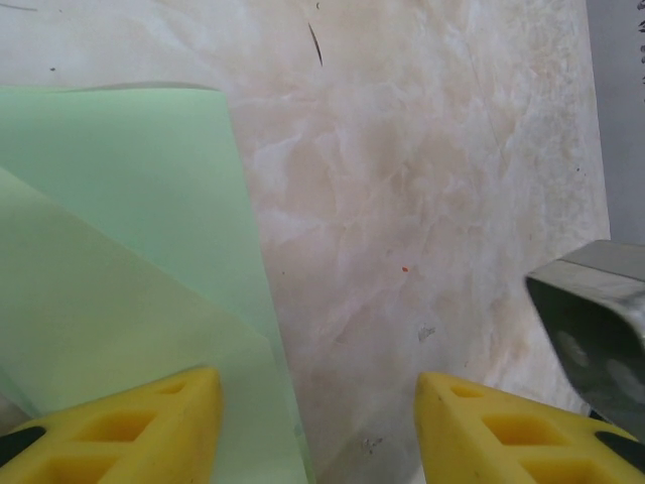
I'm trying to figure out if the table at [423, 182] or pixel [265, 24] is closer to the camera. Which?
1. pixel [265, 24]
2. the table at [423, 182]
1. pixel [265, 24]
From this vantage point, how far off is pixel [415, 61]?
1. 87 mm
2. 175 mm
2. 175 mm
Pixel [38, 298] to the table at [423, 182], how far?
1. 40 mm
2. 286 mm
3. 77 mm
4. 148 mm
4. 148 mm
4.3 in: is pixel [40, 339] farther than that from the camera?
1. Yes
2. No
2. No
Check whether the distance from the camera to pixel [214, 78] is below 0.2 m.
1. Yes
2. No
1. Yes
